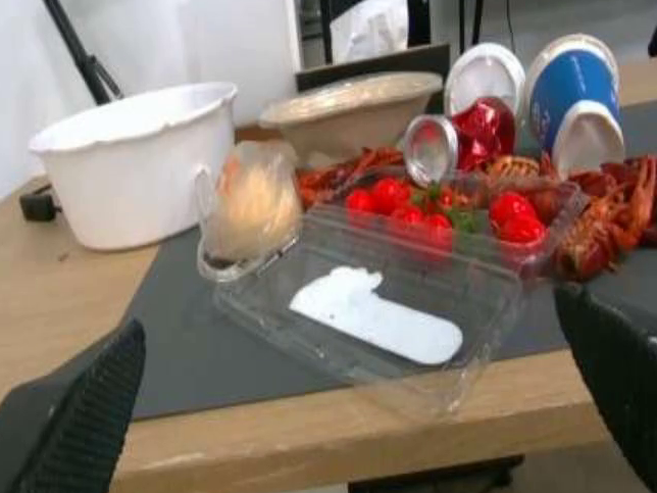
what's the gap in depth from the point at (x=190, y=210) to the point at (x=89, y=135)
No need to be exact.

Approximately 9 cm.

Depth order question: does the point at (x=559, y=161) come after the point at (x=145, y=82) going away from the camera? Reply YES or NO.

NO

Please verify whether the lens is less than 51 cm from the point at (x=8, y=136). Reply YES or NO.

NO

Give the depth of the point at (x=170, y=323) relative to the camera. No need to be exact.

It's about 36 cm away.

What distance separates the point at (x=190, y=280) from the camera? No need to be exact.

41 cm or so.

